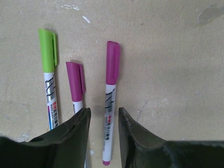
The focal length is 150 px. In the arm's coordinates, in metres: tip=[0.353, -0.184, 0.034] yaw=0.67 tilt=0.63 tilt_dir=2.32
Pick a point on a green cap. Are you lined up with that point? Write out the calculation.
Green cap: at (48, 50)
Where the gripper would land if it went straight down: (105, 106)
Offset right in the picture ≈ -0.055 m
Offset up in the picture ≈ 0.058 m
Picture right, in the arm's axes = (cos(yaw), sin(yaw)) = (cos(0.67), sin(0.67)) = (0.784, 0.621)
Picture up, in the arm's axes = (-sin(yaw), cos(yaw)) = (-0.621, 0.784)
Move = offset right × picture right + offset up × picture up = -0.055 × (0.784, 0.621) + 0.058 × (-0.621, 0.784) = (-0.079, 0.011) m
New position = tip + move = (0.353, -0.184) + (-0.079, 0.011) = (0.274, -0.173) m
Length of the move = √((-0.079)² + 0.011²) = 0.080 m
Lined up (within 0.02 m)? 0.080 ≥ 0.02, so no
